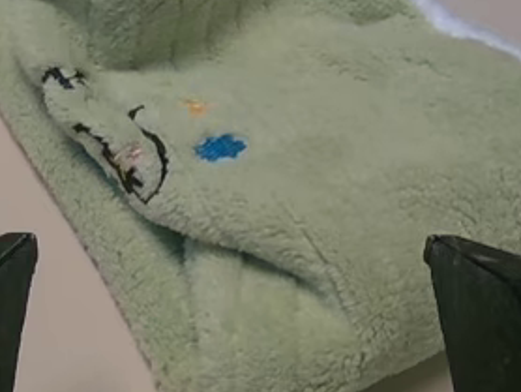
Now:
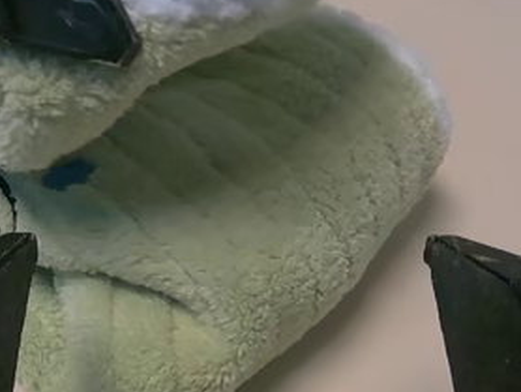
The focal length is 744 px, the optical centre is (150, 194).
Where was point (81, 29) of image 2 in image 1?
moved
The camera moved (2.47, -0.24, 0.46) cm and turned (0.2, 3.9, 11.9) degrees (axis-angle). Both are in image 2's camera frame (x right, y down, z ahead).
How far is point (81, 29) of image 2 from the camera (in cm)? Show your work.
Same point in image 1: it moved, so can't triangulate
Estimated depth ≈ 12.8 cm
